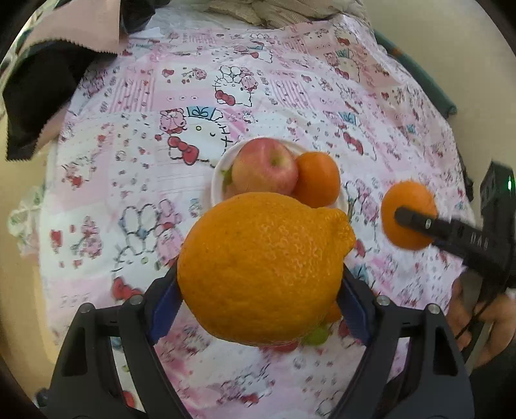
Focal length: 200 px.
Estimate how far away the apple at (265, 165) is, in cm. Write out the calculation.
Physical size ≈ 7.7 cm
Edges: (232, 164), (297, 166)
Size in the image = √((297 - 232)² + (166 - 164)²) = 65 px
Distance from the camera = focal length · physical size / size in the image = 200 · 7.7 / 65 = 23.7 cm
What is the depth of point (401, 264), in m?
0.291
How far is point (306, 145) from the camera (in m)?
0.343
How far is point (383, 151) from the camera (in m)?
0.403
